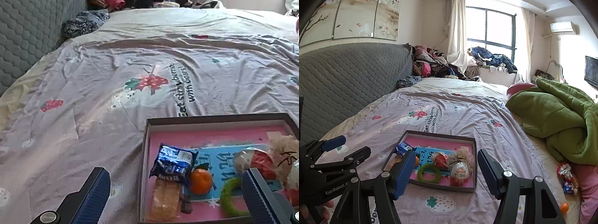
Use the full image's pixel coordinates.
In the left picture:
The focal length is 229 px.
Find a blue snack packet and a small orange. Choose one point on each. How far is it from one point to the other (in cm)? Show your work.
Blue snack packet: at (173, 164), depth: about 32.5 cm
Small orange: at (201, 181), depth: about 33.3 cm
Gap across the image: about 5.1 cm
Depth gap = 33.3 - 32.5 = 0.8 cm
Straight-line distance = sqrt(gap across the image^2 + depth gap^2) = sqrt(5.1^2 + 0.8^2) = 5.2 cm
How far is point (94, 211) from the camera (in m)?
0.092
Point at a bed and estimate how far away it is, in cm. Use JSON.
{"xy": [218, 65], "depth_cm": 69.3}
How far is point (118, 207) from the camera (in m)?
0.316
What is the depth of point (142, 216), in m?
0.294
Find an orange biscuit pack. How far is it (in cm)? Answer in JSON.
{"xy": [165, 199], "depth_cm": 30.7}
